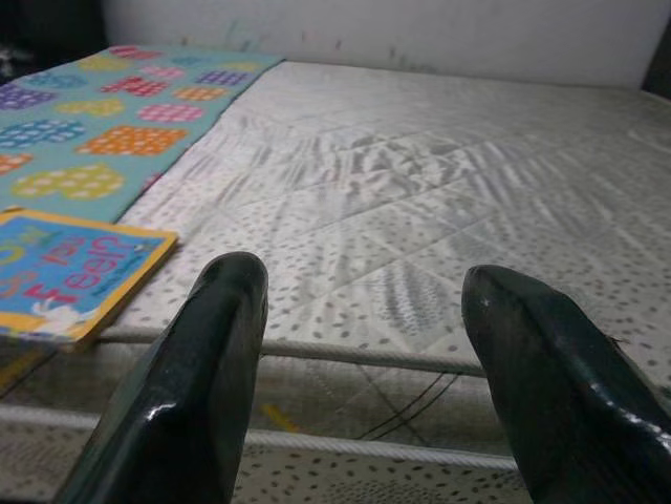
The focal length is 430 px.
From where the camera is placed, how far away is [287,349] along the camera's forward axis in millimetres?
325

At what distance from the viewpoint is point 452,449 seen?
32.1cm

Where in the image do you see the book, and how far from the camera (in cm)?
(62, 267), 37.3 cm

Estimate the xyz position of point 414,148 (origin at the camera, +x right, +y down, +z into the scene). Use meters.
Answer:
(0.133, -0.188, 0.750)

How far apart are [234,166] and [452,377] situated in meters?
0.452

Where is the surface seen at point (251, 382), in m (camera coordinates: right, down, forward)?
(-0.018, 0.026, 0.087)

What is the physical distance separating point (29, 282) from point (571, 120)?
113.9 cm

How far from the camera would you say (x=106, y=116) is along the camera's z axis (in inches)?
30.98

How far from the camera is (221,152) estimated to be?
672mm

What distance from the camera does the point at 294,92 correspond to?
1.050 meters

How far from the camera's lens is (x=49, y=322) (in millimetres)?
312

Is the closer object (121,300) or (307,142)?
(121,300)

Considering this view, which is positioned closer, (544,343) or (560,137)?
(544,343)

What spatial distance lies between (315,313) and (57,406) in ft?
0.697

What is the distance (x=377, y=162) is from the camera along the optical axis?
0.678 meters

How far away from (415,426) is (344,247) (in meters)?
0.200

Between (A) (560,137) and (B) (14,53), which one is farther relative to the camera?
(B) (14,53)

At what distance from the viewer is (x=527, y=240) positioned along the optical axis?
49.0cm
